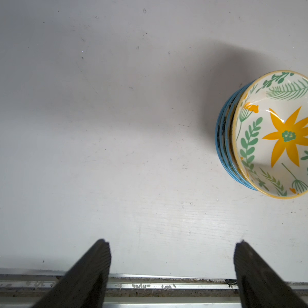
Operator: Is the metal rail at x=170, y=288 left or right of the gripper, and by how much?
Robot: 0.6 cm to the left, more or less.
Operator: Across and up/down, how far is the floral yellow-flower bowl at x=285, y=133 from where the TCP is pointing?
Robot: The move is 14.1 cm to the right and 0.7 cm up.
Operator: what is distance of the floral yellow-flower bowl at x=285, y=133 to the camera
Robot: Roughly 22.0 cm.
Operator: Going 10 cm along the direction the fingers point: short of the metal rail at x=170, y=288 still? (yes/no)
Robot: no
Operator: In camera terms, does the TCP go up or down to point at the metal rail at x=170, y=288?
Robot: Down, in the camera frame.
